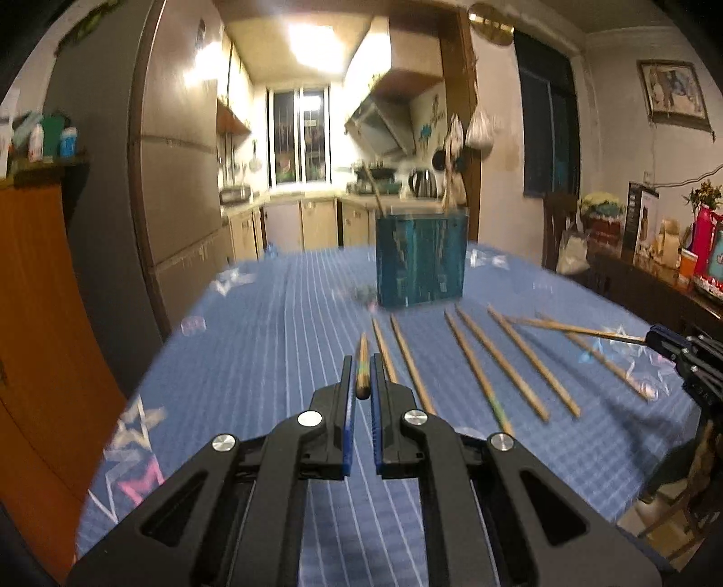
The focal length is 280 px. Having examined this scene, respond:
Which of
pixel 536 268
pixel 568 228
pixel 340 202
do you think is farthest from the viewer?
pixel 340 202

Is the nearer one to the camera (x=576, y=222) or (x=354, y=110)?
(x=576, y=222)

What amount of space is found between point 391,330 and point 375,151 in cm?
269.9

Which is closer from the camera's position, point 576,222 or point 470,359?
point 470,359

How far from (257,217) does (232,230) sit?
2.917 ft

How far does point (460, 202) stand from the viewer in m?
1.422

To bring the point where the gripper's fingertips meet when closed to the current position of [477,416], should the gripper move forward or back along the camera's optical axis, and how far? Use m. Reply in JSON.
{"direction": "forward", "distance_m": 0.080}

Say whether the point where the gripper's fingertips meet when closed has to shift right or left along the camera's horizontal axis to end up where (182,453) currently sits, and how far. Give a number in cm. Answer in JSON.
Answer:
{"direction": "left", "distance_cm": 15.0}

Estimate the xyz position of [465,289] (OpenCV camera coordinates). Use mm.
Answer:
(182, -16, 469)

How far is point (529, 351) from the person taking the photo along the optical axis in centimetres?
27.9

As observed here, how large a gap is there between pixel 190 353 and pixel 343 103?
3558 millimetres

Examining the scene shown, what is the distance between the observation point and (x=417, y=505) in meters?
0.141

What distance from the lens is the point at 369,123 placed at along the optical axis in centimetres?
220.6

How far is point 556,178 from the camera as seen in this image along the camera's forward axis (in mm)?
1541

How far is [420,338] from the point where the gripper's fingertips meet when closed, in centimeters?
21.5

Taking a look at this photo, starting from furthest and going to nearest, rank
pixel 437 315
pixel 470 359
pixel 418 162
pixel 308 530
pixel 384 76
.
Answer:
pixel 418 162, pixel 384 76, pixel 437 315, pixel 470 359, pixel 308 530

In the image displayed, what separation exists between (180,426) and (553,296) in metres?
0.589

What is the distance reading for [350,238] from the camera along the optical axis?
2229mm

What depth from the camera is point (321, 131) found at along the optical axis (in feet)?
9.956

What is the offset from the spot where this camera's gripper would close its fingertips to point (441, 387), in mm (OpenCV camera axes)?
(75, 51, 119)

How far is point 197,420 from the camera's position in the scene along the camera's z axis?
205 mm

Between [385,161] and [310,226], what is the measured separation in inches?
41.52

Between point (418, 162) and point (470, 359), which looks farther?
point (418, 162)

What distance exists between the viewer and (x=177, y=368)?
10.79 inches

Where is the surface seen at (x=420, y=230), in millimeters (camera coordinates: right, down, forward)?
(76, -91, 359)

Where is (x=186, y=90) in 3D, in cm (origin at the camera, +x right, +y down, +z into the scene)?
(-57.4, -67.6, 56.9)

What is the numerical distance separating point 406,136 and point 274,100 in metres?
1.973
